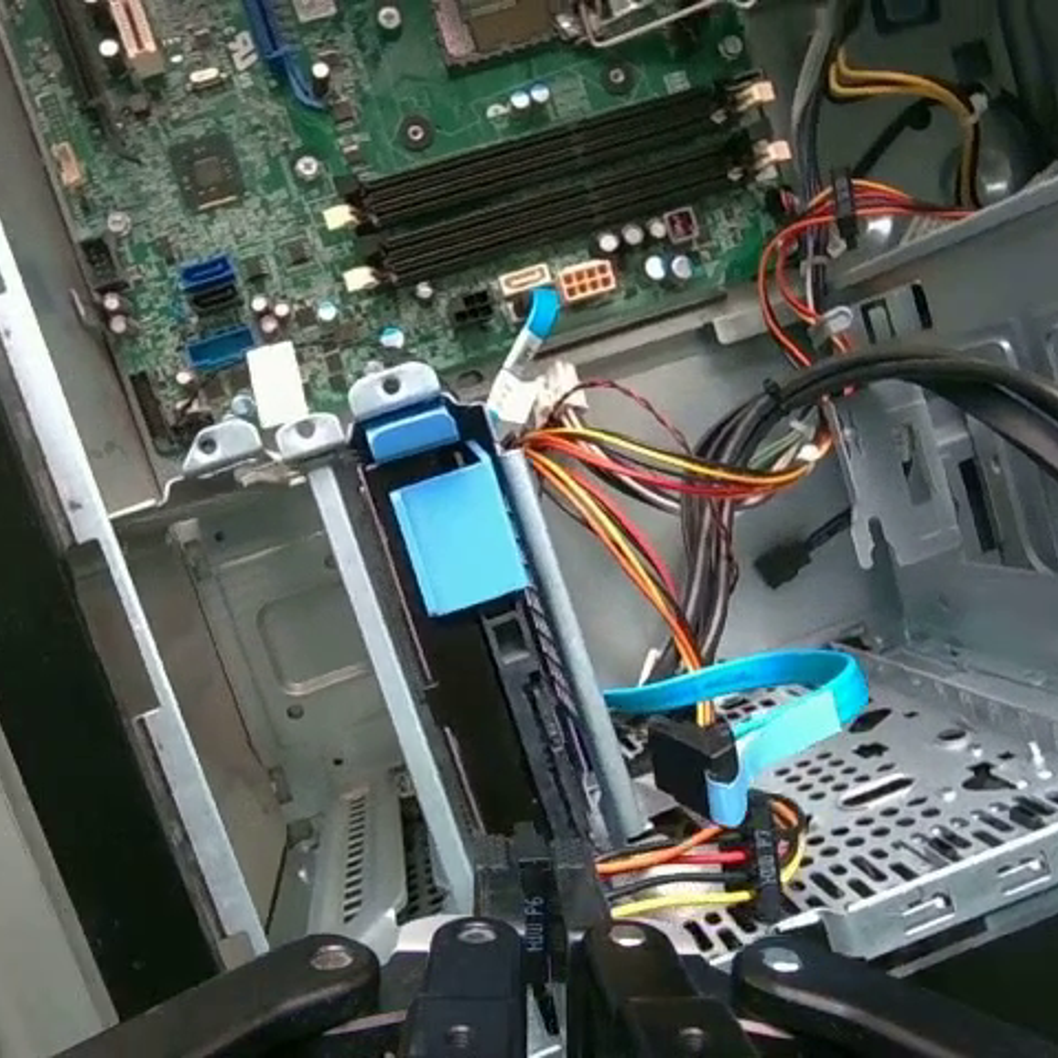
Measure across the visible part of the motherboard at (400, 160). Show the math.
Physical span ≈ 23.7 cm
Edges: (74, 228), (765, 85)
Apparent span = √((765 - 74)² + (228 - 85)²) = 706 px
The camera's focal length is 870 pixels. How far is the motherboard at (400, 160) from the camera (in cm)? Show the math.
Distance = focal length × physical span / apparent span = 870 × 23.7 / 706 = 29.2 cm
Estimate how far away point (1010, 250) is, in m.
0.23
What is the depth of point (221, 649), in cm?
31.7
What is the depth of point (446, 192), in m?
0.30
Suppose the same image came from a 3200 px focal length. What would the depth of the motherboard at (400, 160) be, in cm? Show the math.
Distance = focal length × physical span / apparent span = 3200 × 23.7 / 706 = 107.4 cm
